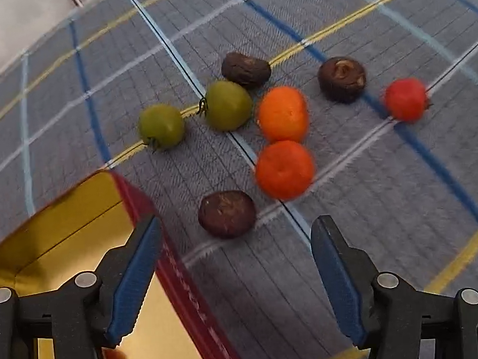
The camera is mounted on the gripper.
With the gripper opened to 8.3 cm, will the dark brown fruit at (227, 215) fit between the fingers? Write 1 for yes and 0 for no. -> 1
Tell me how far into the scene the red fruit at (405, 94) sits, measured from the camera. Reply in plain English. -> Estimated at 19.0 cm.
